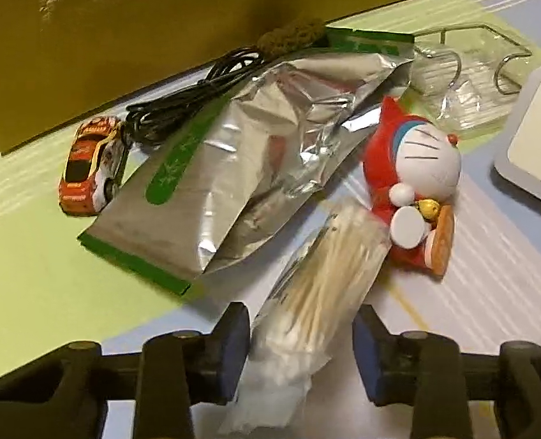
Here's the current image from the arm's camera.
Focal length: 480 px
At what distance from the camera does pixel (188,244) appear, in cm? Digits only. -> 18.3
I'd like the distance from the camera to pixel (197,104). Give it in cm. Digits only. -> 25.6
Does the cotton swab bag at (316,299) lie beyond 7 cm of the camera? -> yes
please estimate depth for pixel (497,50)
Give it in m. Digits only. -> 0.297
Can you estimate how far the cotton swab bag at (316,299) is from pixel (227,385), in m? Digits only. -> 0.044
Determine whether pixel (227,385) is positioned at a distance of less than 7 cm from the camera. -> no
